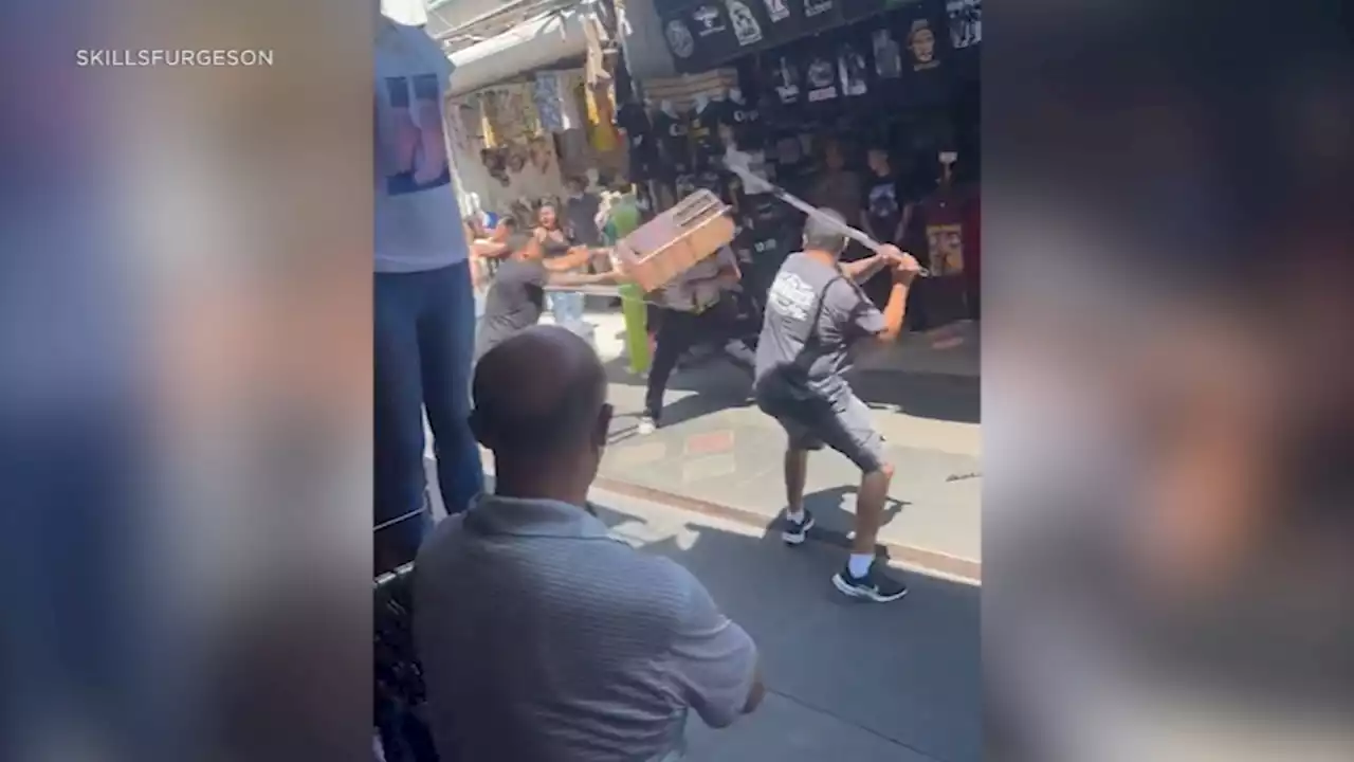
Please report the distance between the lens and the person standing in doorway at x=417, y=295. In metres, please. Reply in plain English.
Depth: 3.45 m.
